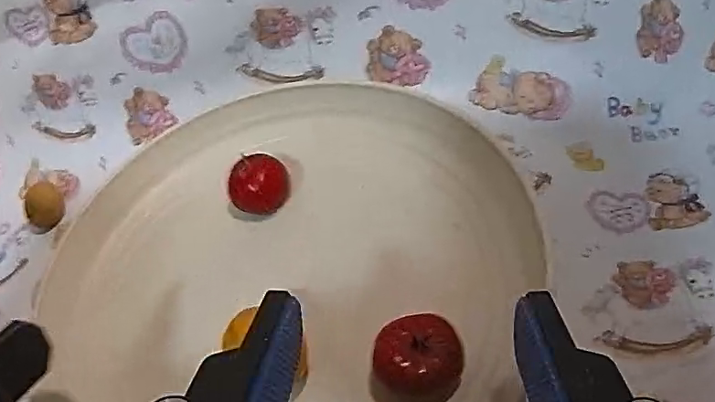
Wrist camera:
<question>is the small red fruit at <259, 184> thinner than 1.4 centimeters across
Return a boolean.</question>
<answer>false</answer>
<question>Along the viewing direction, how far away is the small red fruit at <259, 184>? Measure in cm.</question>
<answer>The small red fruit at <259, 184> sits about 21.9 centimeters away.</answer>
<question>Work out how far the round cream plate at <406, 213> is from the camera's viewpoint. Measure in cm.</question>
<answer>The depth is 20.9 centimeters.</answer>
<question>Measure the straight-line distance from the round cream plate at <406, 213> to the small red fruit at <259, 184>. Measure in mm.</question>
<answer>That's roughly 60 millimeters.</answer>
